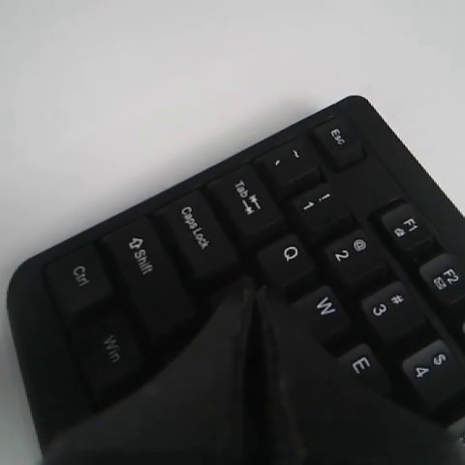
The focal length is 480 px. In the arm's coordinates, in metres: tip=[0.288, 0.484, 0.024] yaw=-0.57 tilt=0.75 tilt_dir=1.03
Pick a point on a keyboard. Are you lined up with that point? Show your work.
Keyboard: pixel (326, 213)
Where the gripper would land if lowered vertically: (252, 360)
Gap right in the image ≈ 0.023 m
Gap up in the image ≈ 0.042 m
Image right, in the arm's axes = (cos(yaw), sin(yaw)) = (cos(-0.57), sin(-0.57)) = (0.842, -0.540)
Image up, in the arm's axes = (-sin(yaw), cos(yaw)) = (0.540, 0.842)
Move = gap right × image right + gap up × image up = 0.023 × (0.842, -0.540) + 0.042 × (0.540, 0.842) = (0.042, 0.023) m
Goal = tip + move = (0.288, 0.484) + (0.042, 0.023) = (0.330, 0.507) m
Length of the move = √(0.042² + 0.023²) = 0.048 m
Lined up (within 0.02 m)? 0.048 ≥ 0.02, so no
